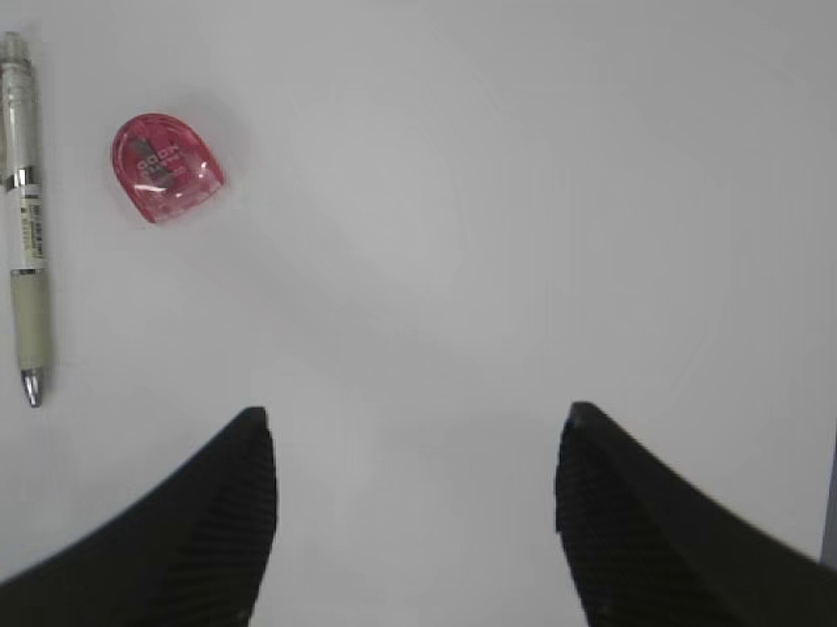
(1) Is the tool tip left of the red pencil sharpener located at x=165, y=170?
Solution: Nope.
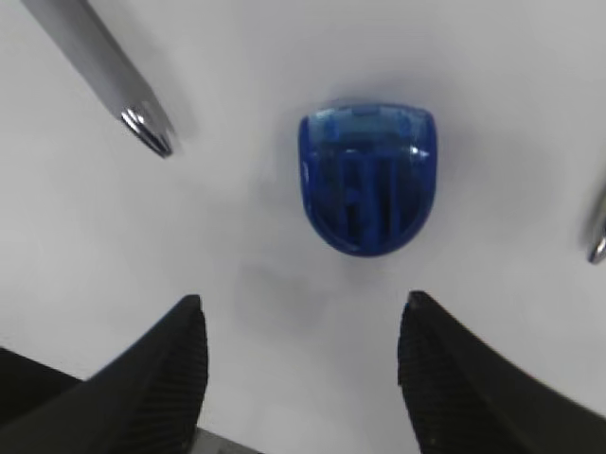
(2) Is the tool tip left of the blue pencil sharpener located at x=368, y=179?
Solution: Yep.
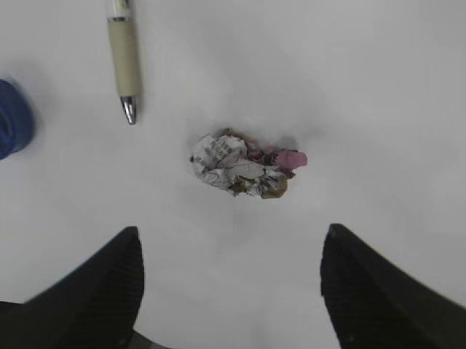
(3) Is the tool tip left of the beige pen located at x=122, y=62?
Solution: Nope.
